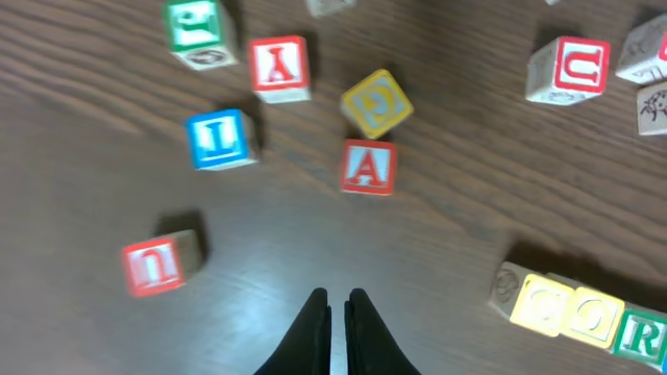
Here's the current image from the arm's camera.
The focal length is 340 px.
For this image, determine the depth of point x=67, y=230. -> 8.9 inches
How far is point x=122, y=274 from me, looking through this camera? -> 8.9 inches
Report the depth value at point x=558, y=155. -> 8.8 inches
